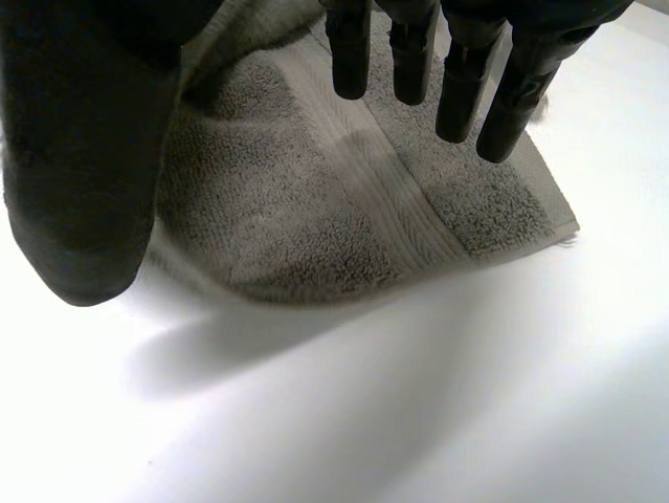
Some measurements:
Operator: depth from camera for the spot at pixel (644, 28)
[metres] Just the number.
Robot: 0.484
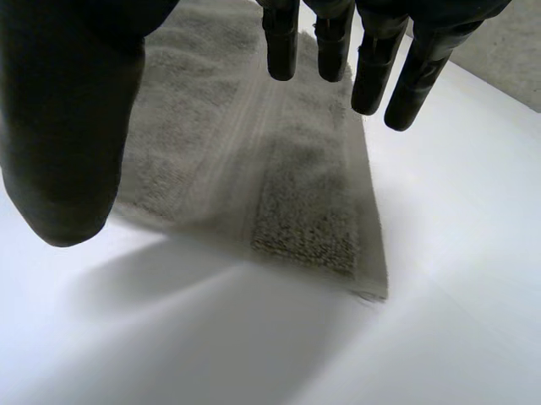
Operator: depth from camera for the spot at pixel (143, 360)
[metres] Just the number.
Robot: 0.122
